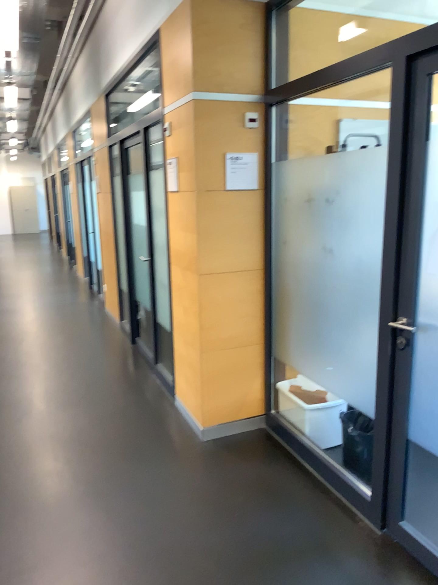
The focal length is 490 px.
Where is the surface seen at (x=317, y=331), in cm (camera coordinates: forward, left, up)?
(260, -53, -24)

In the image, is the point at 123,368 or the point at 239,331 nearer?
the point at 239,331

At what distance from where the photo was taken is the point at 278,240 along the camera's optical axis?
3.14 metres

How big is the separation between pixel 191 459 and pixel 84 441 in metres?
0.75

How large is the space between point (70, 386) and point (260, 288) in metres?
1.93

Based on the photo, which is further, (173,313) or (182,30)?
(173,313)

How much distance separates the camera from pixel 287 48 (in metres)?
2.92

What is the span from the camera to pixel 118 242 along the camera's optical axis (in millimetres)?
4863

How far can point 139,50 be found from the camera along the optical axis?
3428 millimetres

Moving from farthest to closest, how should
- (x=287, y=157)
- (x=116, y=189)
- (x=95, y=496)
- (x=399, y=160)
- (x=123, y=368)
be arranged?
(x=116, y=189)
(x=123, y=368)
(x=287, y=157)
(x=95, y=496)
(x=399, y=160)

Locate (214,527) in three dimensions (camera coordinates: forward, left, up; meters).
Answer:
(2.33, 0.02, -1.16)

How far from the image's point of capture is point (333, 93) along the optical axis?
3.08m

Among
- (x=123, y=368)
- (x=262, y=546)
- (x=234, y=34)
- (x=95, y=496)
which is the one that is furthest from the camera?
(x=123, y=368)

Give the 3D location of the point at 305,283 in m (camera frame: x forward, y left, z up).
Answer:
(2.66, -0.48, 0.01)

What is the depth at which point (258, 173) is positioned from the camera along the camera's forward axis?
2979 mm

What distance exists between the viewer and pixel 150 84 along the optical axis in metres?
3.31

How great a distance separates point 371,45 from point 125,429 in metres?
2.97

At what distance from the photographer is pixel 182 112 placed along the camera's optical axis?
2.75 m

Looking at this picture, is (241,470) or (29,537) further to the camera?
(241,470)

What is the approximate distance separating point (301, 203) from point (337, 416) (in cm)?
128

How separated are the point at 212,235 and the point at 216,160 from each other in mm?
442

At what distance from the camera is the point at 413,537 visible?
221 centimetres

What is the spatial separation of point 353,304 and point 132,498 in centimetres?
152
